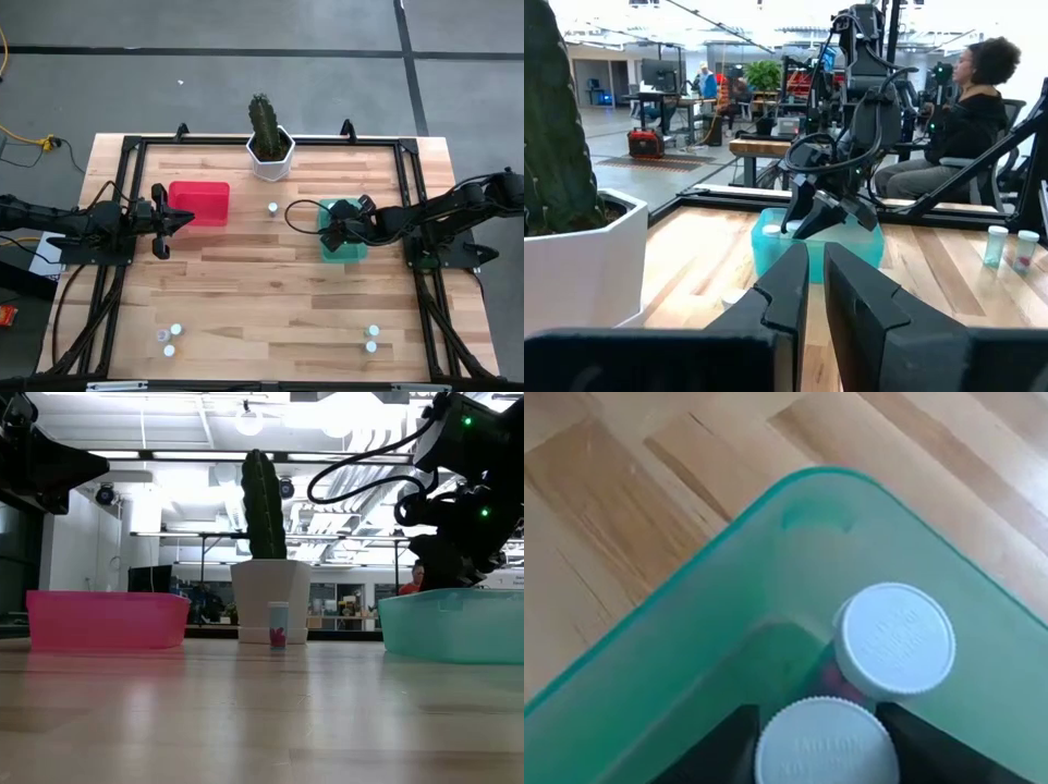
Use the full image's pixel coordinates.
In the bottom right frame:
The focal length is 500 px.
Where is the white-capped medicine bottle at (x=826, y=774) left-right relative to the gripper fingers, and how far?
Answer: Left by 0.2 cm
